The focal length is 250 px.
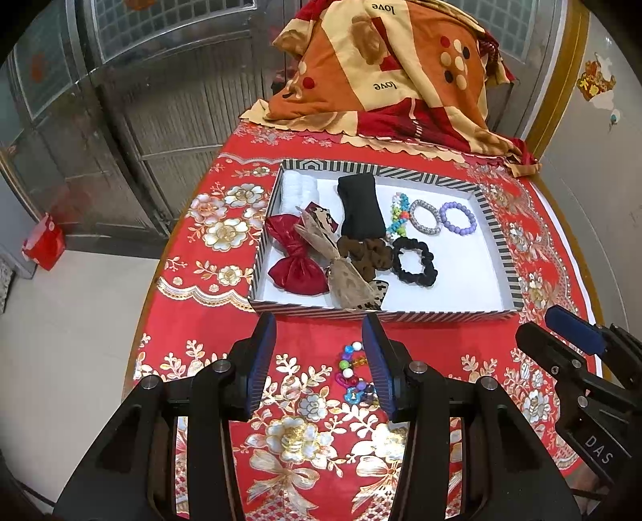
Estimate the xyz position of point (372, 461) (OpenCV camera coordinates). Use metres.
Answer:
(0.054, 0.196, 0.179)

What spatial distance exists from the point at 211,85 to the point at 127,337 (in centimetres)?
127.4

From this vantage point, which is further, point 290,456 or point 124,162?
point 124,162

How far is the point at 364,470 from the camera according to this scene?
17.4cm

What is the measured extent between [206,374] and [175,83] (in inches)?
36.89

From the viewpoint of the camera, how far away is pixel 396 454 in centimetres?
18.2

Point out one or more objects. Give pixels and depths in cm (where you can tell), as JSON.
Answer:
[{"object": "multicoloured bead bracelet", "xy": [355, 375]}, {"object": "red bow", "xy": [293, 261], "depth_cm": 27.1}, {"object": "red bag", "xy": [44, 245]}, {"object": "black scrunchie", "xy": [413, 261], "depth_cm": 30.0}, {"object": "silver bracelet", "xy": [425, 221]}, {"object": "striped tray", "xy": [385, 315], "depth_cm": 23.3}]

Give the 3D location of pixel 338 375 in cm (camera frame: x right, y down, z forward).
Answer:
(2.1, 11.3, 22.7)

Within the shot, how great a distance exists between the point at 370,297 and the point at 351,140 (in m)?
0.354

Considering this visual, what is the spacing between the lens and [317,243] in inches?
9.94

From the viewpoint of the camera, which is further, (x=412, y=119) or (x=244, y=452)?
(x=412, y=119)

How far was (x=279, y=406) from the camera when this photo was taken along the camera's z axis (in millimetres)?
210

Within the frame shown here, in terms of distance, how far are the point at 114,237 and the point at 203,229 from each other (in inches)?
62.84

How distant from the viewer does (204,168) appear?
917 millimetres

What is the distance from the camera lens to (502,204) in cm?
38.0

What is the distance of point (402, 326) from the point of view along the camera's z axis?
0.257 metres

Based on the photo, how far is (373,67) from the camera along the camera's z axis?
1.430 feet

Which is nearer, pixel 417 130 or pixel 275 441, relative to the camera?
pixel 275 441
